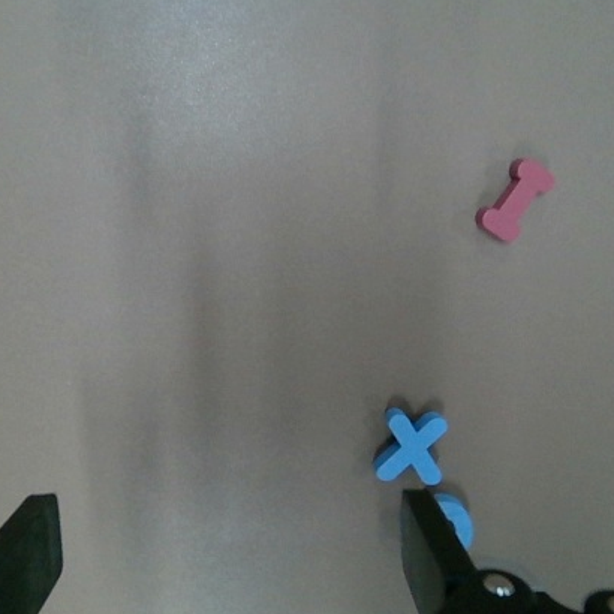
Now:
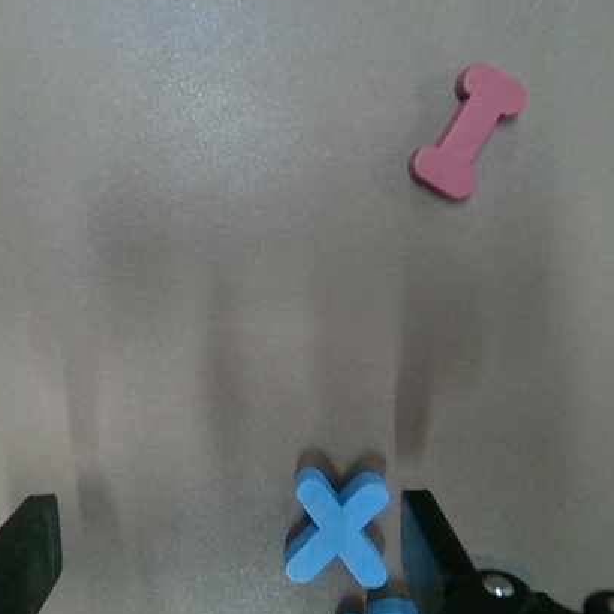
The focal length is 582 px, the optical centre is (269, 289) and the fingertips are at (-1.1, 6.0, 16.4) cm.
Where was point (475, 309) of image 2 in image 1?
[511, 310]
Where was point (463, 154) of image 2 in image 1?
[513, 214]
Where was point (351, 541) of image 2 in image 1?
[420, 455]
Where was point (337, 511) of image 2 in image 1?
[413, 436]
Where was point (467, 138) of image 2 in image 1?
[516, 204]
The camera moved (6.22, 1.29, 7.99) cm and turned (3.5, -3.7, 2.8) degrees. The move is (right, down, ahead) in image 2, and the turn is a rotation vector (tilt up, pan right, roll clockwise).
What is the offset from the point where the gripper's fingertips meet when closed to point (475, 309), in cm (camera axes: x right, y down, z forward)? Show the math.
In image 1: (511, 310)
Lens distortion: small
Without the rotation = (511, 310) rotated by (-3.5, 3.7, -2.8) degrees = (559, 334)
Disparity in x = 559 − 475 = 84 px
Pixels from centre = 559 − 269 = 290 px
Depth = (focal length × move right − pixels from centre × move ahead) / disparity = (582 × 6.22 − 290 × 7.99) / 84 = (3620.04 − 2317.1) / 84 = 1302.94 / 84 = 15.5 cm
Right of the camera = (x − centre x) × depth / focal length = (475 − 269) × 15.5 / 582 = 5.5 cm
Down from the camera = (y − centre y) × depth / focal length = (309 − 289) × 15.5 / 582 = 0.5 cm
From the fingertips = (right, down, depth) − fingertips = (5.5, 0.5, 15.5) − (-1.1, 6.0, 16.4) = (6.6, -5.5, -0.9) cm
If I closed now, would that point be between the fingertips? no
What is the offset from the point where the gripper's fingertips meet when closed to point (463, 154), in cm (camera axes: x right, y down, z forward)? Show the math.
In image 1: (513, 214)
Lens distortion: small
Without the rotation = (513, 214) rotated by (-3.5, 3.7, -2.8) degrees = (553, 235)
Disparity in x = 553 − 463 = 90 px
Pixels from centre = 553 − 269 = 284 px
Depth = (focal length × move right − pixels from centre × move ahead) / disparity = (582 × 6.22 − 284 × 7.99) / 90 = (3620.04 − 2269.16) / 90 = 1350.88 / 90 = 15.0 cm
Right of the camera = (x − centre x) × depth / focal length = (463 − 269) × 15.0 / 582 = 5.0 cm
Down from the camera = (y − centre y) × depth / focal length = (154 − 289) × 15.0 / 582 = -3.5 cm
From the fingertips = (right, down, depth) − fingertips = (5.0, -3.5, 15.0) − (-1.1, 6.0, 16.4) = (6.1, -9.5, -1.4) cm
If I closed now, would that point be between the fingertips? no
